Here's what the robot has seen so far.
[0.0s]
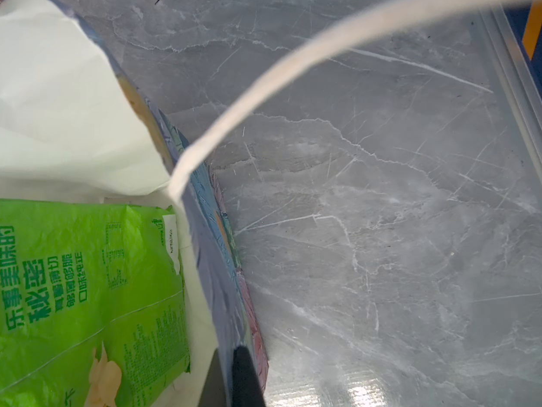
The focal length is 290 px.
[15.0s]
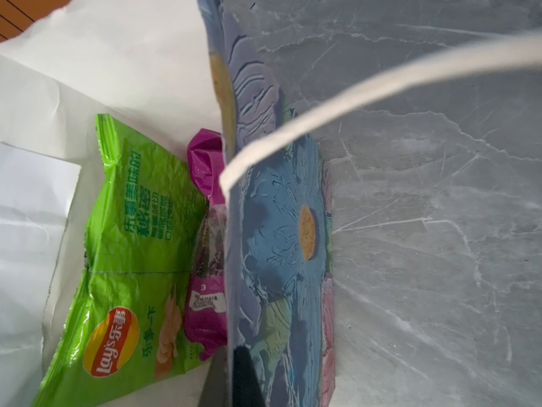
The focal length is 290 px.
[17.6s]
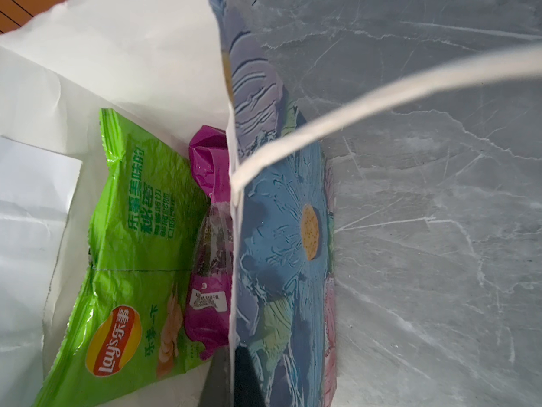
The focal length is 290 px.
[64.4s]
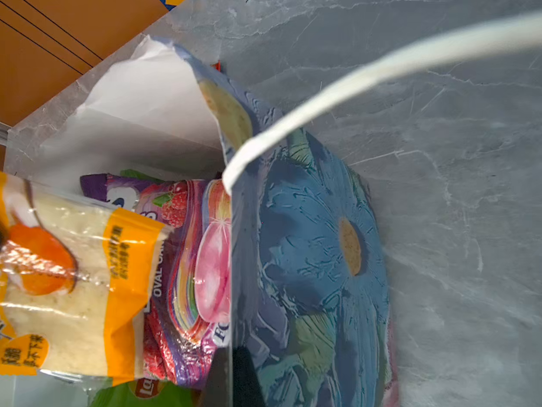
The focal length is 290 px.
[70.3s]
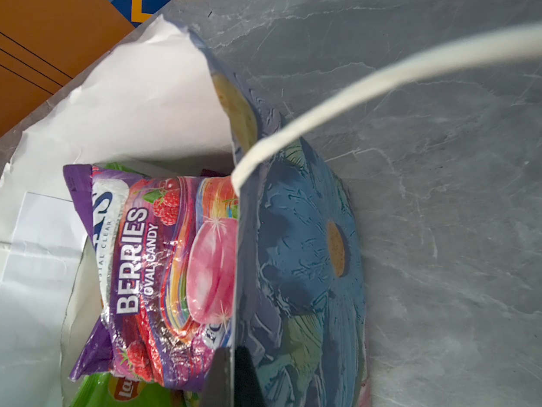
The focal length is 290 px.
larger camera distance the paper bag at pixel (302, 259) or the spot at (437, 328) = The spot at (437, 328)
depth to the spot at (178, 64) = 12.0 centimetres
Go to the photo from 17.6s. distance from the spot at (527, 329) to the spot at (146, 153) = 34.4 centimetres
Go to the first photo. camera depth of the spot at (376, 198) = 34.5 centimetres
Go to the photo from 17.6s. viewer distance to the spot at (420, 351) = 30.1 centimetres
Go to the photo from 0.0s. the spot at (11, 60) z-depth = 7.9 centimetres
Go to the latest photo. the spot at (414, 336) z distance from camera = 29.7 centimetres
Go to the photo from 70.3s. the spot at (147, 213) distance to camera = 15.4 centimetres
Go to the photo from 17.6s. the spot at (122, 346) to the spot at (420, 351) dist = 26.8 centimetres
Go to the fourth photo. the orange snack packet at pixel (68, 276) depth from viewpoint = 10.2 centimetres
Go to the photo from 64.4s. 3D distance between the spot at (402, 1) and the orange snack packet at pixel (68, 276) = 43.8 centimetres
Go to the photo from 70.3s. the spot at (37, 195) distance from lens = 20.8 centimetres
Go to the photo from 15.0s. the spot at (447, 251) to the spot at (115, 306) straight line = 30.1 centimetres
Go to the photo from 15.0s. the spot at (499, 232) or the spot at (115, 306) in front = The spot at (115, 306)
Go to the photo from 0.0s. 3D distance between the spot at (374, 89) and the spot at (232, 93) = 16.9 centimetres
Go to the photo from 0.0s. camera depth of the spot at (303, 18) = 37.0 centimetres
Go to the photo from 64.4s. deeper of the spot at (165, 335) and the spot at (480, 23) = The spot at (480, 23)
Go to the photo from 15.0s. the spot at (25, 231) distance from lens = 19.0 centimetres
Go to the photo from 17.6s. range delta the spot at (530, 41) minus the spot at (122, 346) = 15.4 centimetres
